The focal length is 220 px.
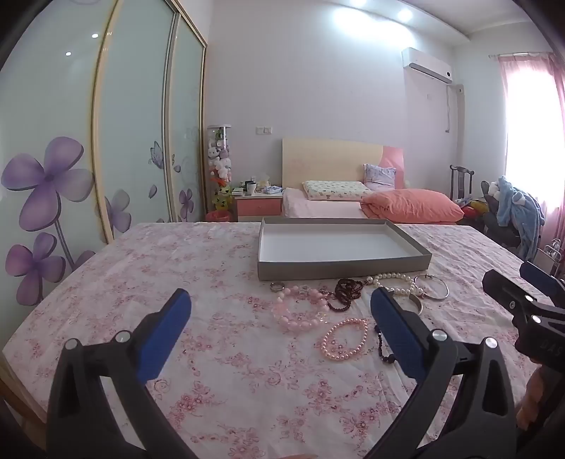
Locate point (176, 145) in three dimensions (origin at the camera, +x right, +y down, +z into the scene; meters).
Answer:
(-0.859, -0.692, 1.537)

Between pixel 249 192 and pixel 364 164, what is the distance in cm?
132.7

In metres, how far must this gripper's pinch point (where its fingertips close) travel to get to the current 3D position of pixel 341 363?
0.138

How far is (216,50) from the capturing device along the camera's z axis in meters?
1.771

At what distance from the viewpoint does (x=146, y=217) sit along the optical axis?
1.195 metres

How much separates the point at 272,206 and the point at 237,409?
6.597 feet

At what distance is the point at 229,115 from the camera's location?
209.4 centimetres

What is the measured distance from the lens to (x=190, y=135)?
1810mm

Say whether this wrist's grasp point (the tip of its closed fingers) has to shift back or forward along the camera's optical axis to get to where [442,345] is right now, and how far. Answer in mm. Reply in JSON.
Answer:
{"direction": "back", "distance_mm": 76}

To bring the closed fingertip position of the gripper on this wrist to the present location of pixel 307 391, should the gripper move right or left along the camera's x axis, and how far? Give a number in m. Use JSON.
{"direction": "right", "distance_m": 0.025}

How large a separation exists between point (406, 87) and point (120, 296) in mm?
3211

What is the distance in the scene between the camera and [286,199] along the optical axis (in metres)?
2.015

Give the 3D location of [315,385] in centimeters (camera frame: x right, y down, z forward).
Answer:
(3.2, 15.0, 16.9)

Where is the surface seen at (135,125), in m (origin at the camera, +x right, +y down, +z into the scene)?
(-0.861, -0.621, 0.956)

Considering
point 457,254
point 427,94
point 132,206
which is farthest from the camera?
point 427,94

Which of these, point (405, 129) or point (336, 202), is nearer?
point (336, 202)

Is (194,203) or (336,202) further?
(194,203)

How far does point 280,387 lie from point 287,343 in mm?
59

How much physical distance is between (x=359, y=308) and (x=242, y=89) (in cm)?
244.3

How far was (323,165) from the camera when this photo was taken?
7.468 ft

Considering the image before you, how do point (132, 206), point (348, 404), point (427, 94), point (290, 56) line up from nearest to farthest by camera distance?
point (348, 404)
point (132, 206)
point (290, 56)
point (427, 94)

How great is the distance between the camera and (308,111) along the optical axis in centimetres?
212.5

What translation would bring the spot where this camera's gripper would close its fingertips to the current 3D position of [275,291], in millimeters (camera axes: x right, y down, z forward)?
(-9, 55, 182)

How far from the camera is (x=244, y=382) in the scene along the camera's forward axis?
0.171 metres

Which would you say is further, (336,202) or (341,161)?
(341,161)

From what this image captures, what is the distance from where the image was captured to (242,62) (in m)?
1.866

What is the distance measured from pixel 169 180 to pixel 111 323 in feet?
4.900
